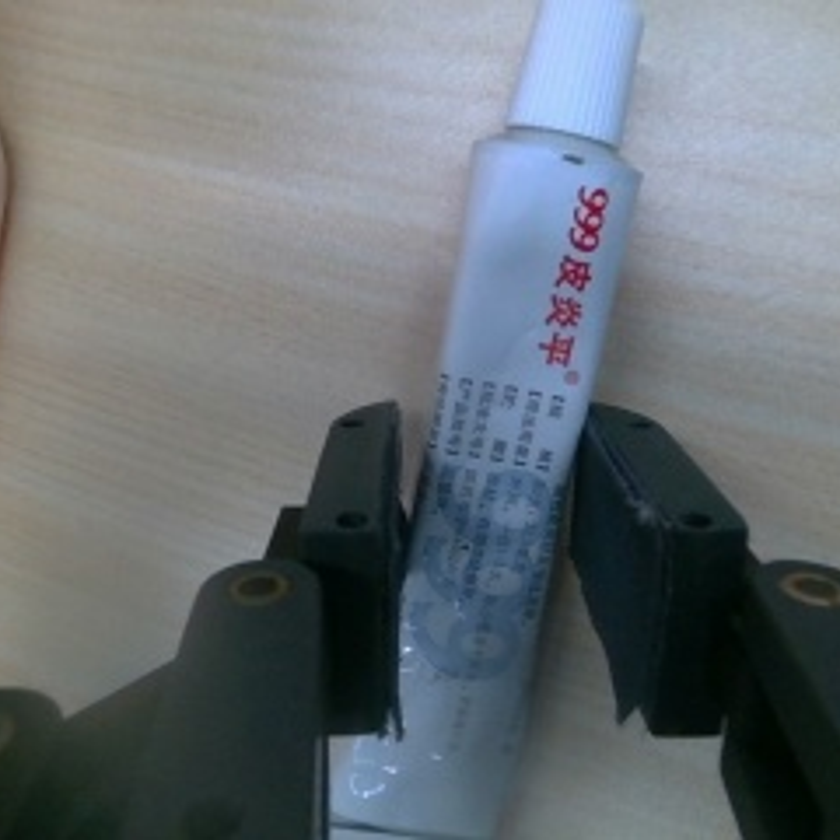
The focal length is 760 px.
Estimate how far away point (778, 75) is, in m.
0.100
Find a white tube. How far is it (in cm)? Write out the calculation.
Location: (421, 785)
Edges: (439, 401), (579, 432)
Apparent size = √((579 - 439)² + (432 - 401)²) = 143 px
Real size ≈ 1.6 cm
Distance from the camera = focal length × real size / apparent size = 760 × 1.6 / 143 = 8.5 cm
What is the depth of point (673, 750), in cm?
12.0
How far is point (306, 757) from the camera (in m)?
0.051
